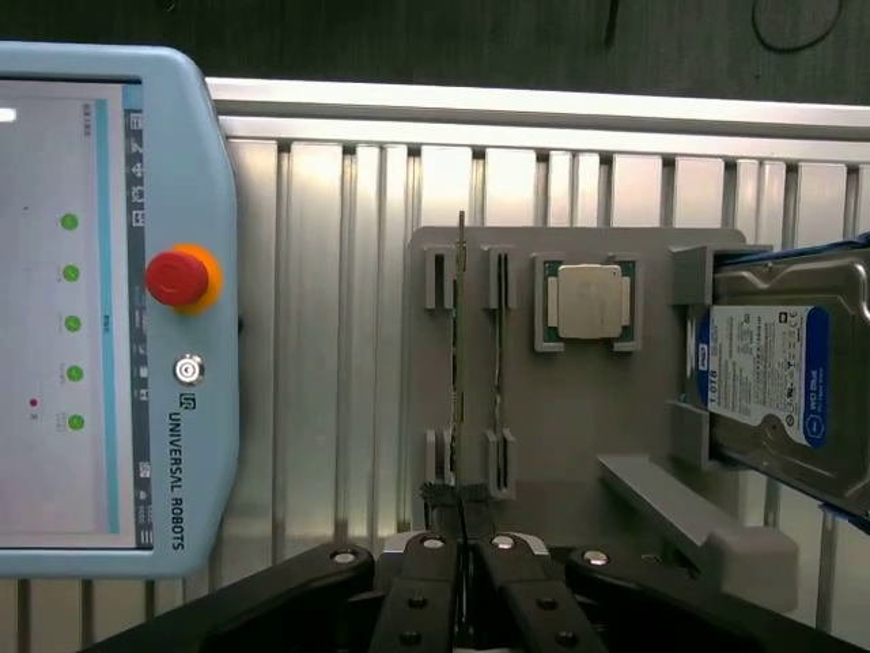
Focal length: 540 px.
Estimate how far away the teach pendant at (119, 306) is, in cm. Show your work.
Actual size ~ 29.3 cm
Opposite edges: (119, 46), (119, 577)
Size in the image = 577 - 46 = 531 px
Distance = focal length * actual size / size in the image = 540 * 29.3 / 531 = 29.8 cm
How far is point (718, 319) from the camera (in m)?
0.291
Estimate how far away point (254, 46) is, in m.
1.150
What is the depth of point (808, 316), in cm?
22.4
